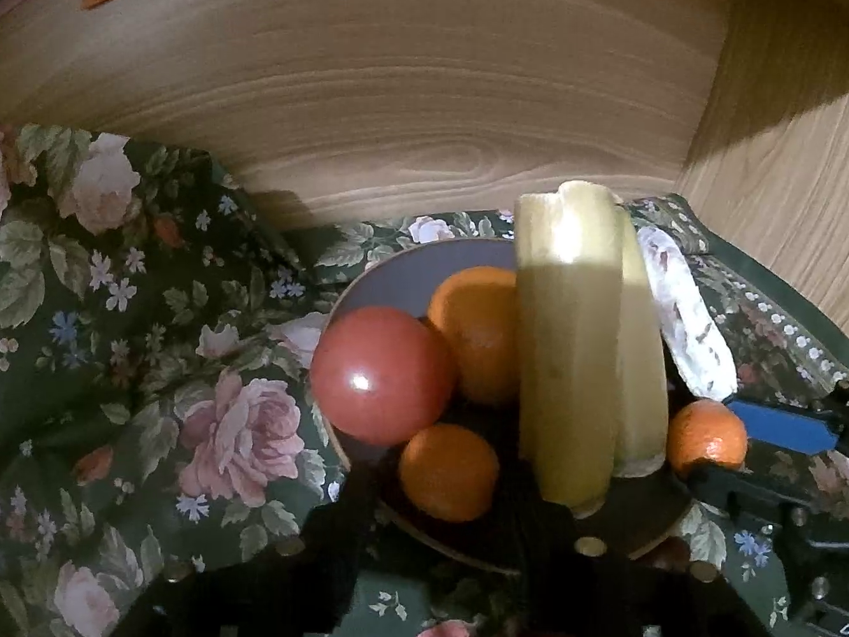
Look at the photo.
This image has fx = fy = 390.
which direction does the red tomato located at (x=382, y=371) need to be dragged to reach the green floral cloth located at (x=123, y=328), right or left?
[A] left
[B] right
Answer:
[A]
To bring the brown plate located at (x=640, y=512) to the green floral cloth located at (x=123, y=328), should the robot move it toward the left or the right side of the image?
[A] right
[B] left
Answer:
[B]
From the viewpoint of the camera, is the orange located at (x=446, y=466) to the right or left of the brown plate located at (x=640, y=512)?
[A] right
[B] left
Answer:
[B]
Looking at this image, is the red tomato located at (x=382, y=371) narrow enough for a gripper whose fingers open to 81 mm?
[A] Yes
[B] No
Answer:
[A]
